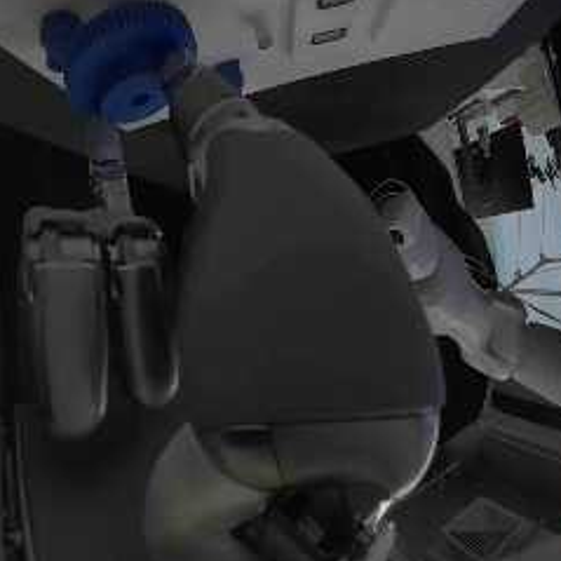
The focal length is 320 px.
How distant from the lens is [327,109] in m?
0.368

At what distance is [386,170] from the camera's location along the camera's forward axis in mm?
1329

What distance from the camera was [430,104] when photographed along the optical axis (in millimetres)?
454

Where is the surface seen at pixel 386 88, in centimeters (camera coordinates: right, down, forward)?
(13.5, -17.1, 34.5)

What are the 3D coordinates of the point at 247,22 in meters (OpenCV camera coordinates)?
(-0.013, -0.122, 0.161)

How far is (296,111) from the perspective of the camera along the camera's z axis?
1.152 feet

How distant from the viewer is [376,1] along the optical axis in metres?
0.170

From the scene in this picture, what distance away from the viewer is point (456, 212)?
149.8 centimetres

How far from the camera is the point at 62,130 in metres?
0.228

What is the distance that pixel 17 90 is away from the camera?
0.146 m

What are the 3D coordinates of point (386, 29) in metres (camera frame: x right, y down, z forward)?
(0.086, -0.136, 0.197)

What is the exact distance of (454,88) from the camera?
1.318ft
